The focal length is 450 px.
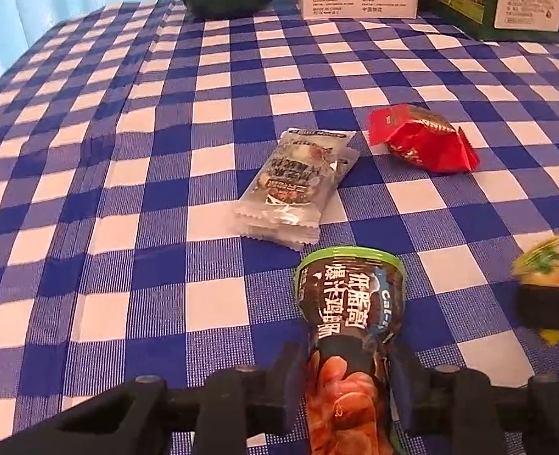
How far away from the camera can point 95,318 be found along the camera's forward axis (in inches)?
7.81

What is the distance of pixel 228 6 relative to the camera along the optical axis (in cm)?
47.6

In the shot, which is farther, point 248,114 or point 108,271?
point 248,114

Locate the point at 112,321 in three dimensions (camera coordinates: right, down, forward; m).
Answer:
(-0.078, 0.042, 0.196)

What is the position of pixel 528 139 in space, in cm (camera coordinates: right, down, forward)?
(17.3, -6.3, 28.3)

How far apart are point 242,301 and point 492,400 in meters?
0.136

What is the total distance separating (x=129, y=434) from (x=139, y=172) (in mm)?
224

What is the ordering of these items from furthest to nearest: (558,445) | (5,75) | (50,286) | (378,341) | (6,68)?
(6,68) → (5,75) → (50,286) → (378,341) → (558,445)

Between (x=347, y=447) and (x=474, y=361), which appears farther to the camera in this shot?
(x=474, y=361)

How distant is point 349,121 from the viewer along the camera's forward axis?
300 mm

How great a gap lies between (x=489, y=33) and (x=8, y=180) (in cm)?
46.3

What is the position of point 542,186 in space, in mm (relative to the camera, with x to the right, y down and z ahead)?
(160, -26, 246)

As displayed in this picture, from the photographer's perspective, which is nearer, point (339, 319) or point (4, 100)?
point (339, 319)

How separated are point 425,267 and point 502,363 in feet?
0.196

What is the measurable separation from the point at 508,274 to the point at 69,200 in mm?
251

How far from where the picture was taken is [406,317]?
0.189 meters

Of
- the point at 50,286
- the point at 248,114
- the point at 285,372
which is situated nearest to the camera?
the point at 285,372

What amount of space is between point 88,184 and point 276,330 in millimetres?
161

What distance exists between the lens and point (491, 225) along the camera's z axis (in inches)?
8.82

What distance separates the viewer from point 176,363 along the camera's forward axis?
18.0 cm

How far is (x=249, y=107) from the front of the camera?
32.0cm

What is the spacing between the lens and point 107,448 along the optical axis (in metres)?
0.066

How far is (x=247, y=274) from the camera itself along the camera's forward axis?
213mm
